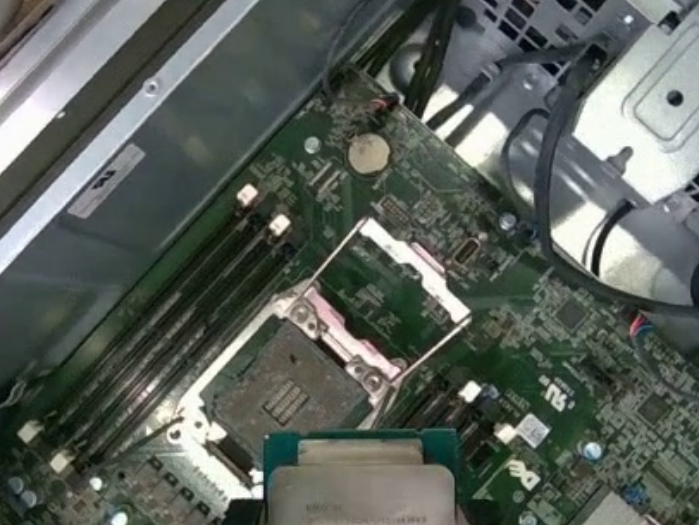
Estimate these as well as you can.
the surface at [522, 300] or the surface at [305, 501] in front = The surface at [305, 501]
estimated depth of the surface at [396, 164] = 33.2 cm
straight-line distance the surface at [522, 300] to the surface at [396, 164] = 8.8 cm
